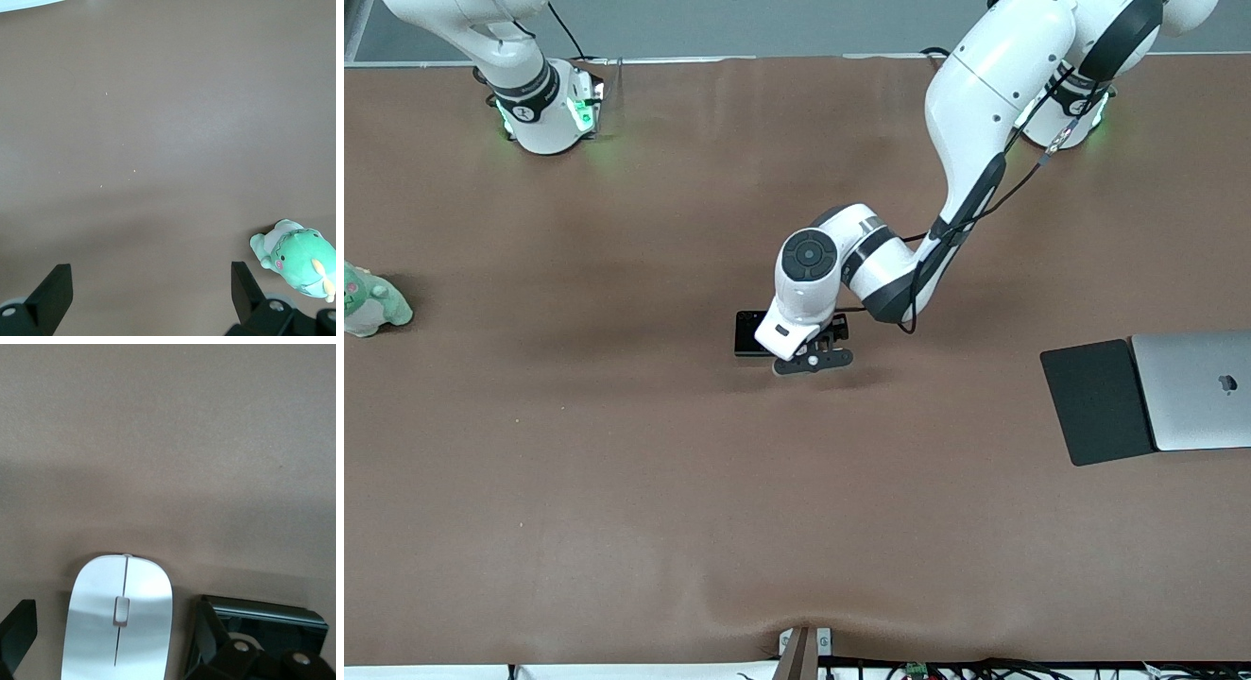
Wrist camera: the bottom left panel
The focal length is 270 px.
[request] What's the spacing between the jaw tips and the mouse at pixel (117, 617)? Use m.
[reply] 0.023 meters.
